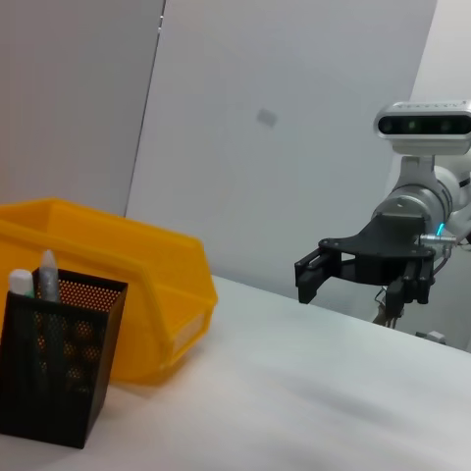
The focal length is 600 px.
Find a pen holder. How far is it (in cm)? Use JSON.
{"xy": [46, 358], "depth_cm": 42.7}
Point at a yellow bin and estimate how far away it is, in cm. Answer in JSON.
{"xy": [137, 322], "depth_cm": 52.8}
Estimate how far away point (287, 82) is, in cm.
91.9
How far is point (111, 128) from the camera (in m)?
0.88
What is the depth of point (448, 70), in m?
2.60
